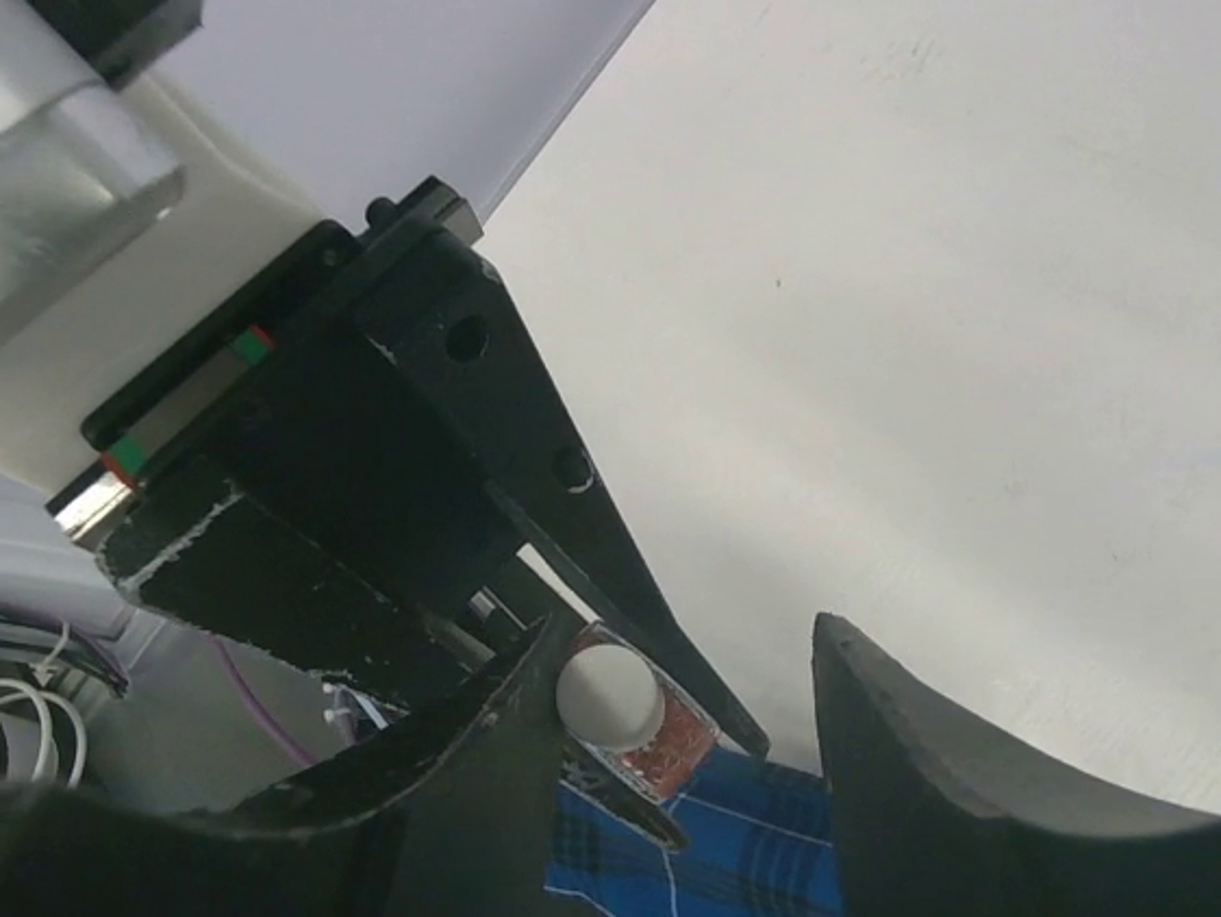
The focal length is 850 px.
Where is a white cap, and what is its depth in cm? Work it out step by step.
Location: (611, 700)
Edge pixels: (610, 646), (610, 748)
Size in pixels = 748 - 646 = 102 px
True size ≈ 1.7 cm
Distance = focal length × true size / size in pixels = 850 × 1.7 / 102 = 14.2 cm
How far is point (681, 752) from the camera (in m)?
0.171
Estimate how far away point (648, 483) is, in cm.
60.1
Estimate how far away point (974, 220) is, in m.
0.557
